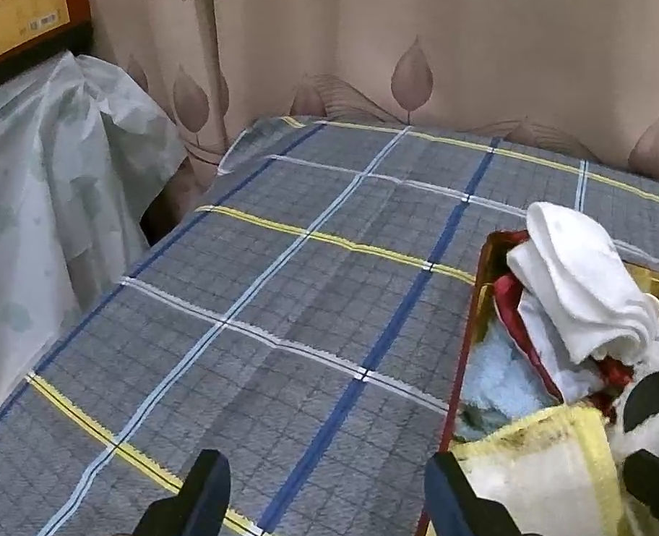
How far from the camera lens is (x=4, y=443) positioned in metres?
0.221

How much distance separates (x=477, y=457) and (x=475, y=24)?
0.429 m

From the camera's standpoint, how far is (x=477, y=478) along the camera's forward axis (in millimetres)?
173

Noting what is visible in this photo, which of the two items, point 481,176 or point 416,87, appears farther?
point 416,87

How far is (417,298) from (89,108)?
654 millimetres

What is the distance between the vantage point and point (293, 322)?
0.951ft

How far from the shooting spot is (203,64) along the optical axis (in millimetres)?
487

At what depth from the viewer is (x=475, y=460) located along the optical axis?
0.178 m

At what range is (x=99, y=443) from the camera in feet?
0.730

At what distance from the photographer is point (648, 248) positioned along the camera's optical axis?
33.2 centimetres

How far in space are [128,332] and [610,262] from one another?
0.301m

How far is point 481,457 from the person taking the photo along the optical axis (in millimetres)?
176

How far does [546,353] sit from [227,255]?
251mm

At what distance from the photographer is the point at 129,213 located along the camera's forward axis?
31.06 inches

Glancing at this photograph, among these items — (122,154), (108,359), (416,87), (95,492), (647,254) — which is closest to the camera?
(95,492)

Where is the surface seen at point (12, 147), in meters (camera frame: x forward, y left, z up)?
(0.546, 0.486, 0.210)

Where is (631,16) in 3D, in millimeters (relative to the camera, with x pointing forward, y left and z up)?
(309, -291, 262)

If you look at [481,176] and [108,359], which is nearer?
[108,359]

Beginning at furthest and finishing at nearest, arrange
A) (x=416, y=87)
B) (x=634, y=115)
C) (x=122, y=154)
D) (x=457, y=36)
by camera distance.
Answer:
(x=122, y=154), (x=416, y=87), (x=457, y=36), (x=634, y=115)

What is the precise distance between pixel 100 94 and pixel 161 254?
19.48 inches

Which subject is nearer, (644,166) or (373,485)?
(373,485)

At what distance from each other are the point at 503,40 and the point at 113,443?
49.9 centimetres

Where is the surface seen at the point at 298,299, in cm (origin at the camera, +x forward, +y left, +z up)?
(30.6, 2.1, -2.2)
